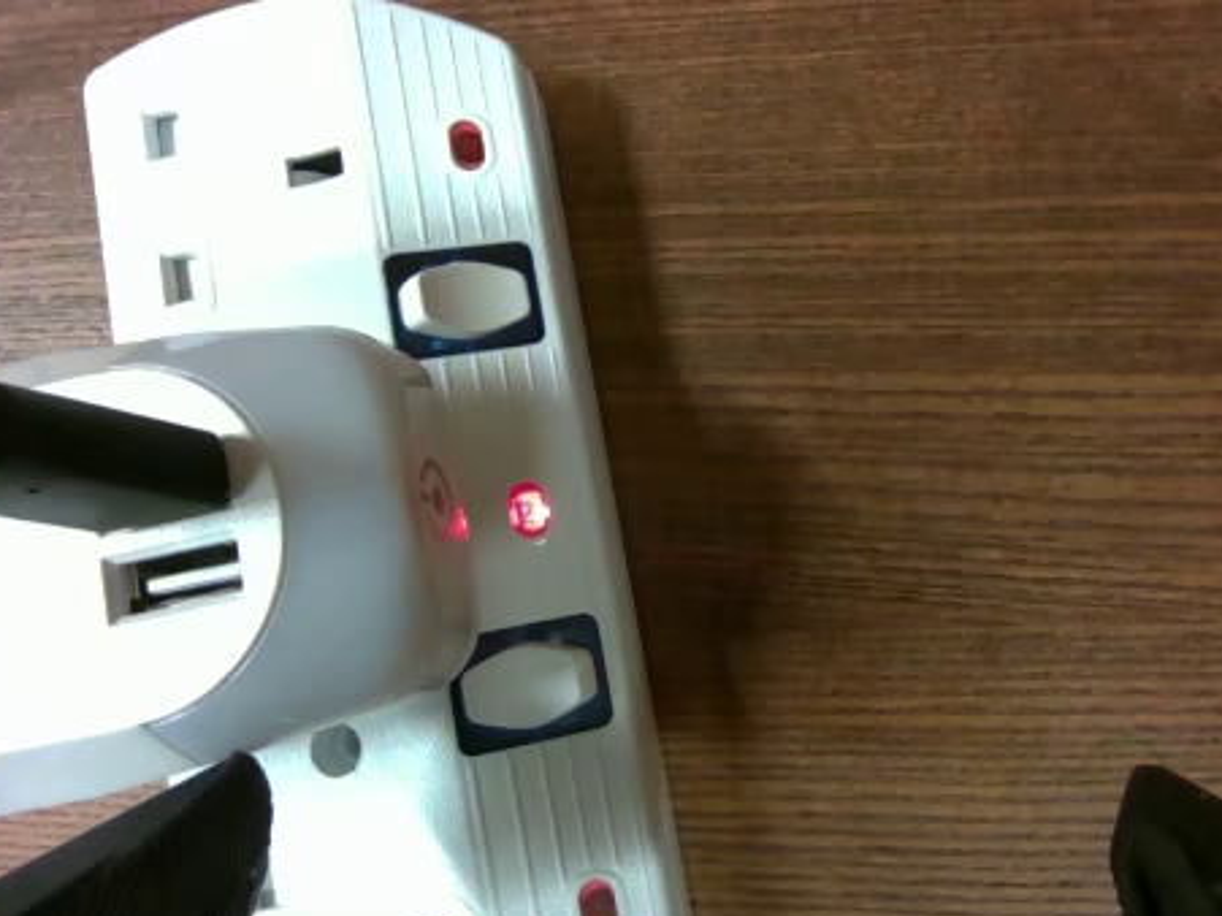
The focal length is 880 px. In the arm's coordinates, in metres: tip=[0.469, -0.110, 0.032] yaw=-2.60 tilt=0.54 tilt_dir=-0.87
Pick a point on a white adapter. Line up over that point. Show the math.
White adapter: pixel (134, 586)
Where the gripper would land: (716, 739)
Error right in the image ≈ -0.055 m
Error up in the image ≈ 0.023 m
Image right, in the arm's axes = (cos(yaw), sin(yaw)) = (cos(-2.60), sin(-2.60)) = (-0.857, -0.516)
Image up, in the arm's axes = (-sin(yaw), cos(yaw)) = (0.516, -0.857)
Move = error right × image right + error up × image up = -0.055 × (-0.857, -0.516) + 0.023 × (0.516, -0.857) = (0.059, 0.009) m
Goal = tip + move = (0.469, -0.110) + (0.059, 0.009) = (0.528, -0.101) m
Distance to move = √(0.059² + 0.009²) = 0.060 m
Lined up to begin with (within 0.02 m)? 0.060 ≥ 0.02, so no
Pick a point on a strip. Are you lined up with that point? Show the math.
Strip: pixel (556, 811)
Where the gripper would land: (716, 739)
Error right in the image ≈ -0.019 m
Error up in the image ≈ -0.006 m
Image right, in the arm's axes = (cos(yaw), sin(yaw)) = (cos(-2.60), sin(-2.60)) = (-0.857, -0.516)
Image up, in the arm's axes = (-sin(yaw), cos(yaw)) = (0.516, -0.857)
Move = error right × image right + error up × image up = -0.019 × (-0.857, -0.516) + (-0.006) × (0.516, -0.857) = (0.013, 0.015) m
Goal = tip + move = (0.469, -0.110) + (0.013, 0.015) = (0.482, -0.095) m
Distance to move = √(0.013² + 0.015²) = 0.01985 m
Lined up (within 0.02 m)? 0.01985 < 0.02, so yes
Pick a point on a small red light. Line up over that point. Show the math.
Small red light: pixel (529, 508)
Where the gripper would land: (716, 739)
Error right in the image ≈ -0.024 m
Error up in the image ≈ 0.033 m
Image right, in the arm's axes = (cos(yaw), sin(yaw)) = (cos(-2.60), sin(-2.60)) = (-0.857, -0.516)
Image up, in the arm's axes = (-sin(yaw), cos(yaw)) = (0.516, -0.857)
Move = error right × image right + error up × image up = -0.024 × (-0.857, -0.516) + 0.033 × (0.516, -0.857) = (0.038, -0.016) m
Goal = tip + move = (0.469, -0.110) + (0.038, -0.016) = (0.507, -0.126) m
Distance to move = √(0.038² + (-0.016)²) = 0.041 m
Lined up to begin with (within 0.02 m)? 0.041 ≥ 0.02, so no
